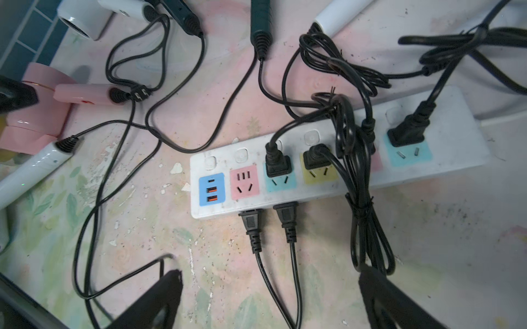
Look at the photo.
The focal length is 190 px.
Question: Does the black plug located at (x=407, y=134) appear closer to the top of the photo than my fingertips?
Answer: Yes.

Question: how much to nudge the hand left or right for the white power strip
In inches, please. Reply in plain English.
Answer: That's 1.6 in to the left.

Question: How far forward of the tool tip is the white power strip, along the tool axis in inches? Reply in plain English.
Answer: About 4.9 in, forward only.

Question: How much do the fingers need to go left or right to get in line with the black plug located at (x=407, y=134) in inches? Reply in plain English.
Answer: Roughly 5.0 in to the right for the black plug located at (x=407, y=134).

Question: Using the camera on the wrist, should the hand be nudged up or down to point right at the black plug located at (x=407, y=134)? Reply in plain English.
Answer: Up, in the image.

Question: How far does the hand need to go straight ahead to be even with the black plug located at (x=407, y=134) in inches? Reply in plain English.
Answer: Something like 4.0 in.

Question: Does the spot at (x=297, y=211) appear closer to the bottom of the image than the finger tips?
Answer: No.

